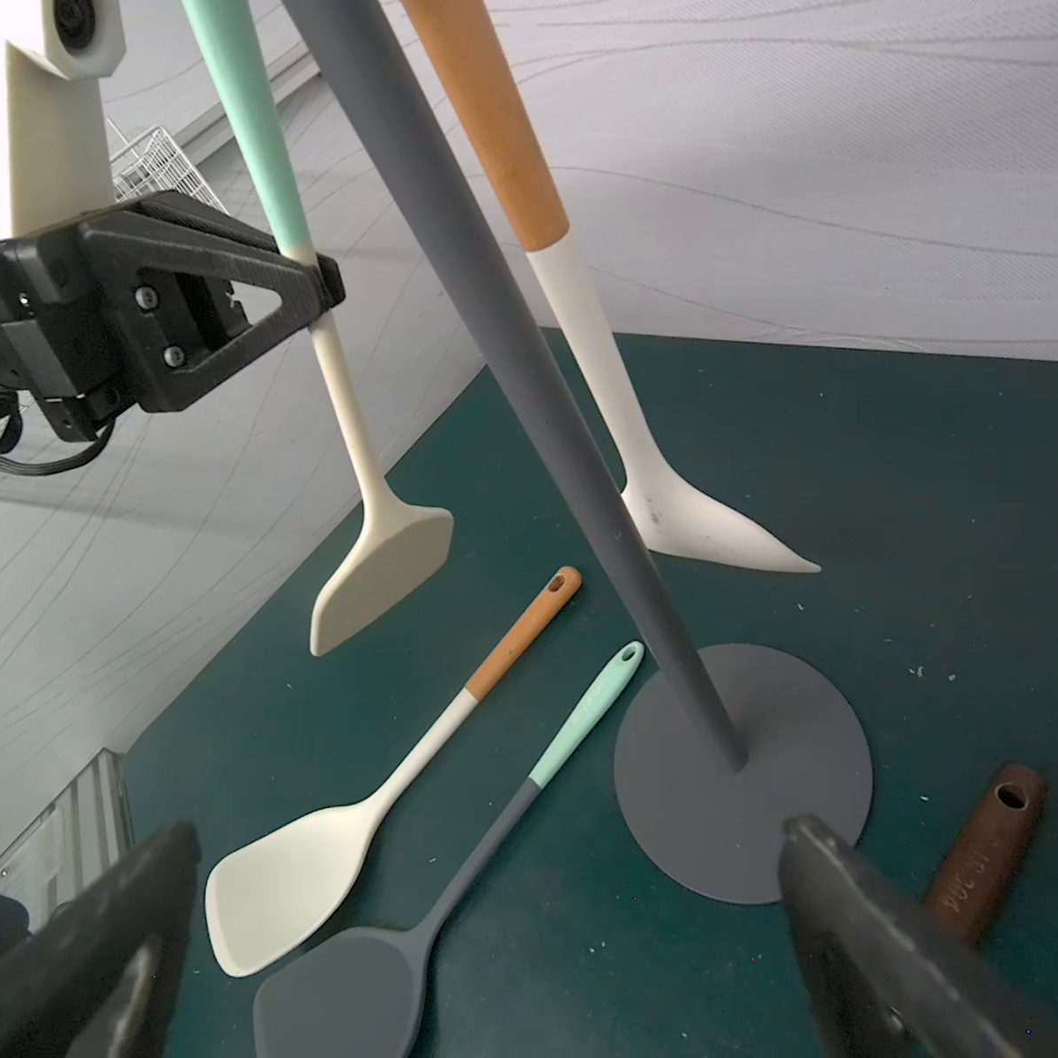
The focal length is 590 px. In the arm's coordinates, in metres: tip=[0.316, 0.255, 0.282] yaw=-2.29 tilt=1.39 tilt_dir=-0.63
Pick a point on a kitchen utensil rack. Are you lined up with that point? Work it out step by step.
Kitchen utensil rack: pixel (483, 320)
Going straight down, the gripper lands: below the image
Offset right in the image ~ 0.015 m
Offset up in the image ~ 0.125 m
Image right, in the arm's axes = (cos(yaw), sin(yaw)) = (cos(-2.29), sin(-2.29)) = (-0.659, -0.752)
Image up, in the arm's axes = (-sin(yaw), cos(yaw)) = (0.752, -0.659)
Move = offset right * image right + offset up * image up = 0.015 * (-0.659, -0.752) + 0.125 * (0.752, -0.659) = (0.084, -0.094) m
Target = tip + move = (0.316, 0.255) + (0.084, -0.094) = (0.400, 0.161) m
Distance to move = sqrt(0.084**2 + (-0.094)**2) = 0.126 m
Lined up (within 0.02 m)? 0.126 >= 0.02, so no
